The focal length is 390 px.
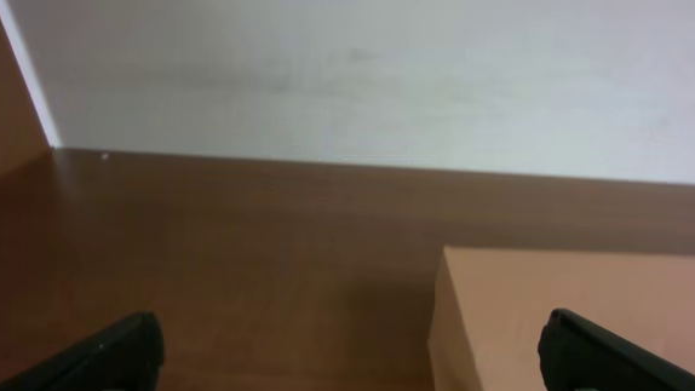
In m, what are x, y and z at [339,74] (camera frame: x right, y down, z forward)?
(-0.011, -0.179, 0.580)

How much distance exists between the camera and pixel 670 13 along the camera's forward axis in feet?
1.622

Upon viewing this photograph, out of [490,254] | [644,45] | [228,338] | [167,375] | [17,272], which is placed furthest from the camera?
[644,45]

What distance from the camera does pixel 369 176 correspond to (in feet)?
1.992

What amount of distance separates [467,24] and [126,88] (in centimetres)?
52.8

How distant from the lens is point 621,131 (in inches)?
22.55

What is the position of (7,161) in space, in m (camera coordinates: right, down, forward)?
(-0.515, -0.052, 0.606)

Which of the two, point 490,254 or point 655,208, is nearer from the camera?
point 490,254

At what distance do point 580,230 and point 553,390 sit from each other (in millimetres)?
460

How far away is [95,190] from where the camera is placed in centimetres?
55.7

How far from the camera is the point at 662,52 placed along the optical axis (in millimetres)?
517

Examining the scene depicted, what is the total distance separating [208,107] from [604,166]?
2.075 feet

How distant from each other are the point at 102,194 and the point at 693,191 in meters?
0.863

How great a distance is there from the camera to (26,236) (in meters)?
0.459

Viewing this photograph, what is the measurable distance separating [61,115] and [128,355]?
741 mm

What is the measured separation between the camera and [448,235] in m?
0.469

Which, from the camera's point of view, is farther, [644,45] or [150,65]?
[150,65]

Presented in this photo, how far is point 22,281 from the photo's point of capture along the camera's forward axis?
1.283 feet

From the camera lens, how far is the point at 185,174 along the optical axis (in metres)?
0.604

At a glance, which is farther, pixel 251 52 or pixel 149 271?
pixel 251 52

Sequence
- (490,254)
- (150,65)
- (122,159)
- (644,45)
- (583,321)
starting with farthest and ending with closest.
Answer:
(122,159)
(150,65)
(644,45)
(490,254)
(583,321)

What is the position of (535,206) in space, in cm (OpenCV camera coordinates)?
(26.0, 1.5, 53.3)

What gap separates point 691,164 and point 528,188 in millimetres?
264
